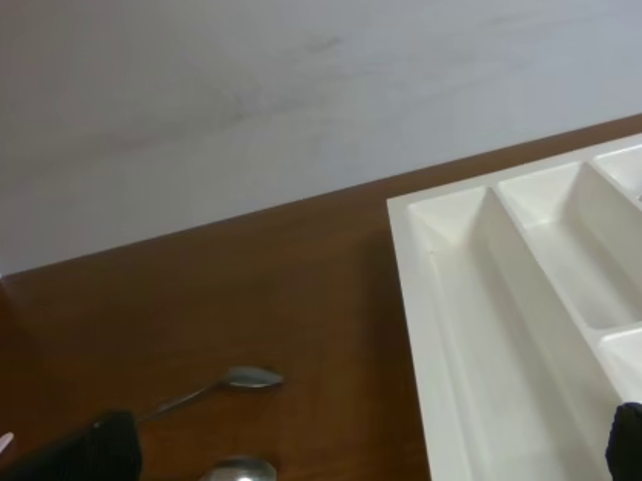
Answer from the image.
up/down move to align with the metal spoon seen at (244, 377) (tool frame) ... 166 mm down.
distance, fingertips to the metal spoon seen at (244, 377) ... 289 mm.
